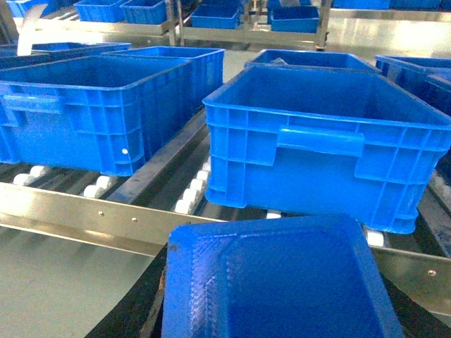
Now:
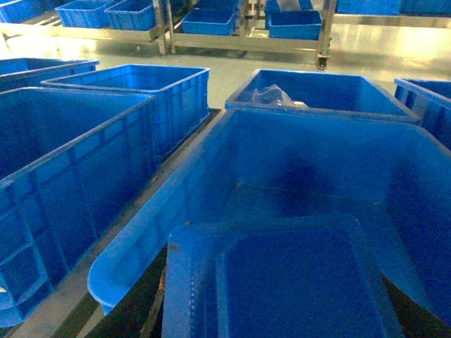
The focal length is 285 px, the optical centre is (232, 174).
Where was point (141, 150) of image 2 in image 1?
[183, 97]
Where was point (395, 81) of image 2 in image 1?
[375, 57]
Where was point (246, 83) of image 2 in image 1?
[257, 56]
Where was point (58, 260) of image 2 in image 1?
[146, 148]
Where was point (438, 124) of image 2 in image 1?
[402, 82]
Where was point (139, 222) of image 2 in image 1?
[215, 93]
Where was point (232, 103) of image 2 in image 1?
[249, 63]
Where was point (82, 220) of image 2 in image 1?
[156, 129]
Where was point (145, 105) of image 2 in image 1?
[187, 64]
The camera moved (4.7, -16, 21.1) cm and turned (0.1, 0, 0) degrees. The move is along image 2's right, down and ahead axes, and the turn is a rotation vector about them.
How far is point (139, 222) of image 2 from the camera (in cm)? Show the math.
Same point in image 1: (215, 93)
Lens distortion: small
Without the rotation = (215, 93) rotated by (-0.1, 0, 0) degrees = (215, 94)
Parallax in y = 94 - 222 = -128 px
Pixels from centre = 94 - 174 = -80 px
Depth = (focal length * move down - pixels from centre * move ahead) / parallax = (285 * (-16) - (-80) * 21.1) / (-128) = (-4560 - (-1688)) / (-128) = -2872 / (-128) = 22.4 cm
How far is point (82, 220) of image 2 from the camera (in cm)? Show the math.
Same point in image 1: (156, 129)
Lens distortion: small
Without the rotation = (156, 129) rotated by (-0.1, 0, 0) degrees = (156, 130)
Parallax in y = 130 - 220 = -90 px
Pixels from centre = 130 - 174 = -44 px
Depth = (focal length * move down - pixels from centre * move ahead) / parallax = (285 * (-16) - (-44) * 21.1) / (-90) = (-4560 - (-928.4)) / (-90) = -3631.6 / (-90) = 40.4 cm
